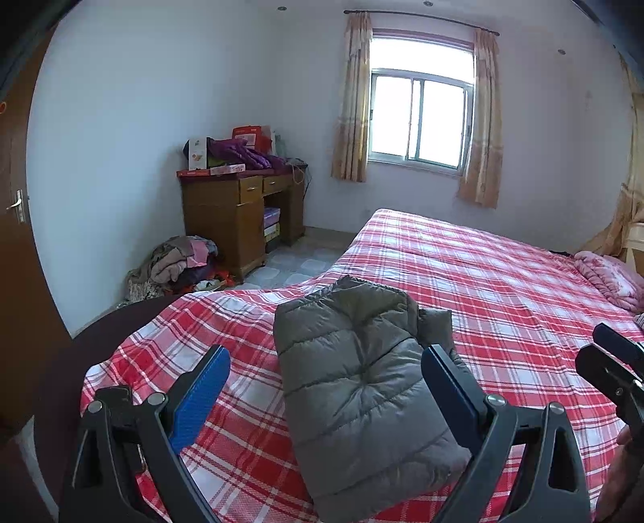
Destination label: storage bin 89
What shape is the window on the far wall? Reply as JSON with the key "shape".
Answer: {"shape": "rectangular"}
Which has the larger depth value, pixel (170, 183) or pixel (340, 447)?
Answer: That's pixel (170, 183).
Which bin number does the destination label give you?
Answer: Bin 89
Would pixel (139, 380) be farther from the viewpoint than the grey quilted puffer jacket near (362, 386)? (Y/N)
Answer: Y.
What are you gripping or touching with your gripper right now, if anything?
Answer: No object is visibly held between my gripper's jaws, though they are close to the bed.
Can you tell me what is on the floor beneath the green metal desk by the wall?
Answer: The desk by the wall is brown and looks wooden, not green metal, and there are some stacked items under it.
